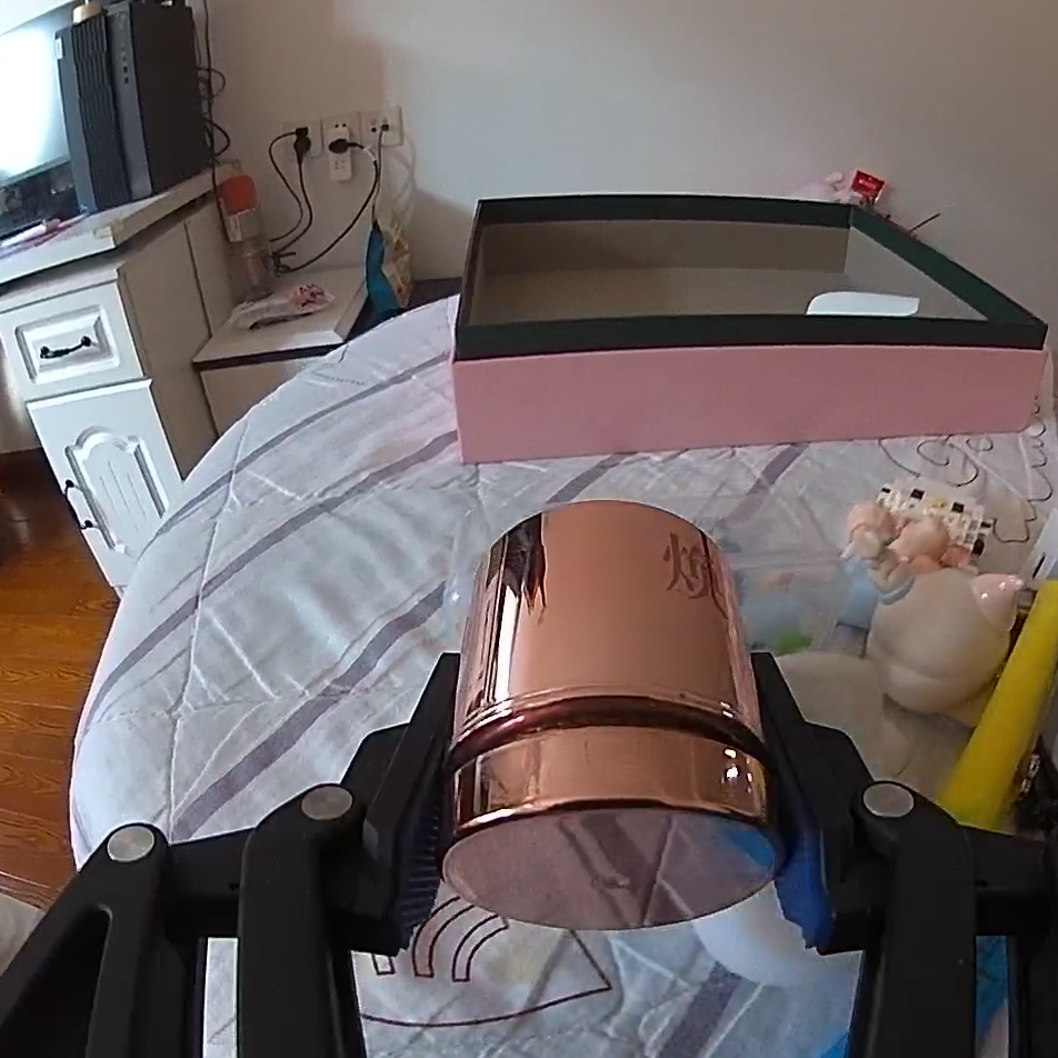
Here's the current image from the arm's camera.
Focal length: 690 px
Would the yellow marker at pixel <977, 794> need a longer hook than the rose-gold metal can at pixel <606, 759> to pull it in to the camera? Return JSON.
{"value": "yes"}

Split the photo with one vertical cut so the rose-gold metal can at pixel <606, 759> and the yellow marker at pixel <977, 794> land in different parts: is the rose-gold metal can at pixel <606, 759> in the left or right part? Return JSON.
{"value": "left"}

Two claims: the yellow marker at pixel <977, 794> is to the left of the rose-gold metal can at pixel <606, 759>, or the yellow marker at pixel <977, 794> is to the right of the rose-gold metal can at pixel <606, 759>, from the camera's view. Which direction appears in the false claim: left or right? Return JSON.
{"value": "left"}

